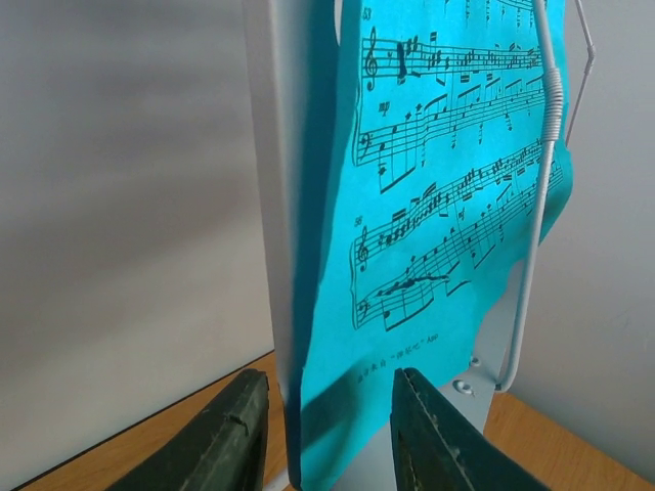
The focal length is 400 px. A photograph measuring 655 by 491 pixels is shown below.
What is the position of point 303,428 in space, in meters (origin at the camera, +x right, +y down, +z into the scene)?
(-0.005, 0.042, 0.092)

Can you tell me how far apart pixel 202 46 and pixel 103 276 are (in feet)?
0.943

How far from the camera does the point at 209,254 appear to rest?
574 millimetres

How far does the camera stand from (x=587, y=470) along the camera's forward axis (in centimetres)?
67.9

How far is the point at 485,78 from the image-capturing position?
140 mm

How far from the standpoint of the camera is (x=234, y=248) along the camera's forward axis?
0.607 meters

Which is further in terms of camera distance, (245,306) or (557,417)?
(557,417)

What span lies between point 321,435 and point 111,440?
1.986 feet

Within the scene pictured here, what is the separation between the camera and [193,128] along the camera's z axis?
0.475m

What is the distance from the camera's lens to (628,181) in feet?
2.102

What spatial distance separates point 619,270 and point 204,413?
31.61 inches

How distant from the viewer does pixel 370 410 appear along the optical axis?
112 millimetres

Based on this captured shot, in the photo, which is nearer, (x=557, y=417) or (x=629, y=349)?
(x=629, y=349)

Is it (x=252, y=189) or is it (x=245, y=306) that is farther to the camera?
(x=245, y=306)

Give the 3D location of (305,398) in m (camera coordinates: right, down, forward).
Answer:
(-0.004, 0.034, 0.091)

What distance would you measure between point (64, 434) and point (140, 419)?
0.360 feet

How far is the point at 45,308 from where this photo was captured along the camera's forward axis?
17.09 inches

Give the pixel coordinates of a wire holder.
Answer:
(551,102)
